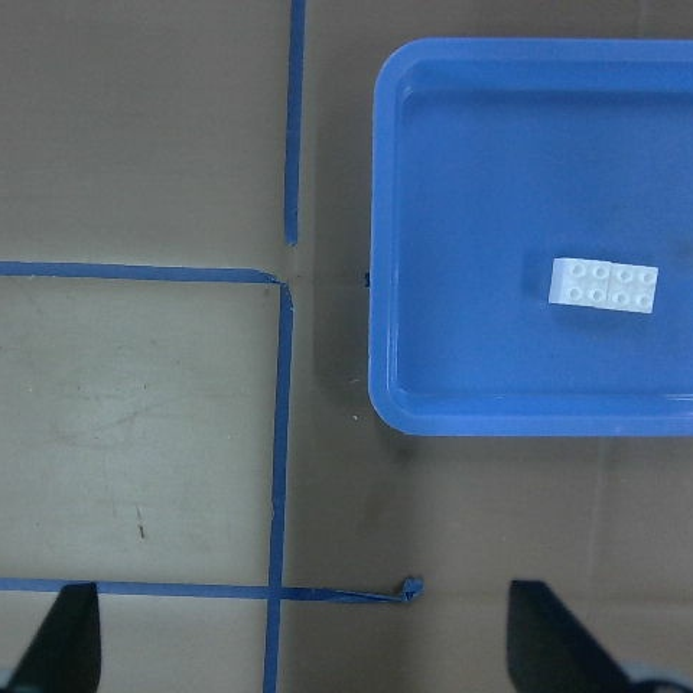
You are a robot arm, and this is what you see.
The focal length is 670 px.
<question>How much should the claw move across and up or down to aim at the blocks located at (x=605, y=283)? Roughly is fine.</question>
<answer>Jog 0.23 m to the right and 0.07 m up.</answer>
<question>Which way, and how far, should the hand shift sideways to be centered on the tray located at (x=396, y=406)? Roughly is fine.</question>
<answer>0.08 m to the right.</answer>
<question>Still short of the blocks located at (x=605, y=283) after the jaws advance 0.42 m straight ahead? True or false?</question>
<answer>False.</answer>
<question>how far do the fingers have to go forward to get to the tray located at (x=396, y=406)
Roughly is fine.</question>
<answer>The tray located at (x=396, y=406): 0.30 m.</answer>
